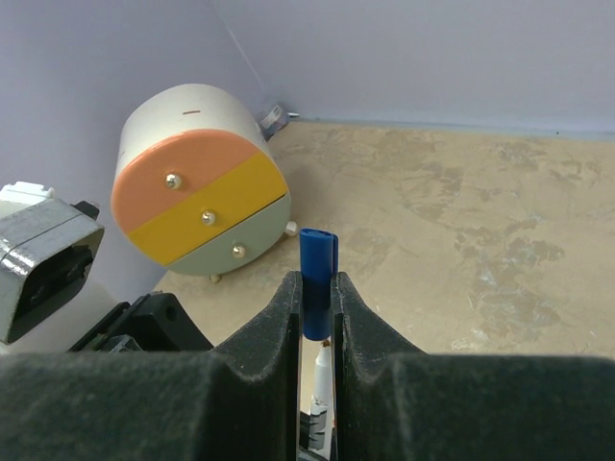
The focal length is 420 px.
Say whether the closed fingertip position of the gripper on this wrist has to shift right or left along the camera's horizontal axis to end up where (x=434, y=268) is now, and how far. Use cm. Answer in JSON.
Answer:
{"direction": "right", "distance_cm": 16.0}

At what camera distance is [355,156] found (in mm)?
736

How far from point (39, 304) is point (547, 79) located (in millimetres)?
614

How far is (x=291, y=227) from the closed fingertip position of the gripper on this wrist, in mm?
517

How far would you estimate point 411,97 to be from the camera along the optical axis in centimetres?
69.8

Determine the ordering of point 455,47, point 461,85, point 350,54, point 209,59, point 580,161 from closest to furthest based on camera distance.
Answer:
point 580,161 < point 455,47 < point 461,85 < point 350,54 < point 209,59

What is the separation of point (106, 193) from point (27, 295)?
2.039 feet

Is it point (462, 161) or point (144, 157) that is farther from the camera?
point (462, 161)

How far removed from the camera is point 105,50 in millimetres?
664

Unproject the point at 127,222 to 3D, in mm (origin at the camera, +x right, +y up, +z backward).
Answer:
(-240, 11, -561)

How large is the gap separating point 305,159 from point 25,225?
2.188 ft

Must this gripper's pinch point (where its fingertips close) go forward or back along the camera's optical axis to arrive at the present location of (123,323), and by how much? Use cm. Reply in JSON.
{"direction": "forward", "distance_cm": 3.7}

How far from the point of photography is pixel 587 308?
1.372 feet

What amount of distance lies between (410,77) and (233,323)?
18.68 inches

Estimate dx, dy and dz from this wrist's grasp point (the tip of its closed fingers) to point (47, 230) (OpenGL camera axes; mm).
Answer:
(-98, 18, -3)

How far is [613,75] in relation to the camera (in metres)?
0.490

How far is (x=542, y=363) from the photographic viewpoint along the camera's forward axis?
0.033m

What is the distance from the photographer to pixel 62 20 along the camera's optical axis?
0.615m

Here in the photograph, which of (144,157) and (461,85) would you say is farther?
(461,85)

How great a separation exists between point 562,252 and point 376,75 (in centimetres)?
41.2

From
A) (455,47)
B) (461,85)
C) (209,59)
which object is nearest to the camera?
(455,47)

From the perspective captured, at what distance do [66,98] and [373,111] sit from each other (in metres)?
0.505

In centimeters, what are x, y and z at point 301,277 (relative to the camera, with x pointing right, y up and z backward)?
(-0.2, -1.5, -13.5)

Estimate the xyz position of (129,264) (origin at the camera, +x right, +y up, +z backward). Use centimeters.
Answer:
(-32.1, -6.2, -75.6)

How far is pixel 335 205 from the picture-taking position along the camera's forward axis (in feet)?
2.235

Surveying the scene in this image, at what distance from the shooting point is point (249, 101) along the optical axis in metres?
0.889

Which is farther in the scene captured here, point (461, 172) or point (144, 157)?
point (461, 172)
